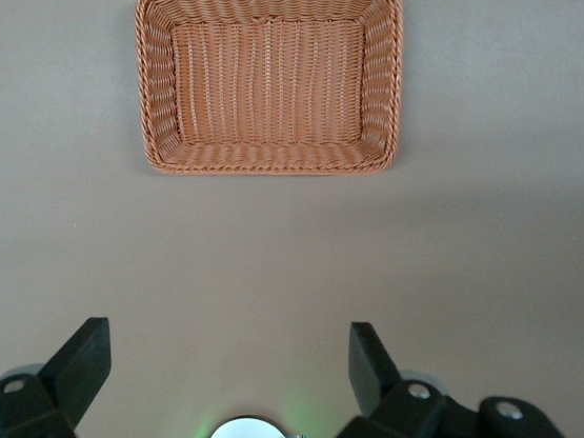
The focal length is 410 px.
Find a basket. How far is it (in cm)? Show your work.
Position in the image: (267, 77)
Edges: (139, 77), (400, 77)
Size in pixels = 400 − 139 = 261 px
Physical size ≈ 34.0 cm
Distance from the camera = focal length × physical size ÷ size in pixels = 410 × 34.0 ÷ 261 = 53.4 cm
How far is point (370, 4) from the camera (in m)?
0.525
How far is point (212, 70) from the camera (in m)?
0.591
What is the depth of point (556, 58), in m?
0.575
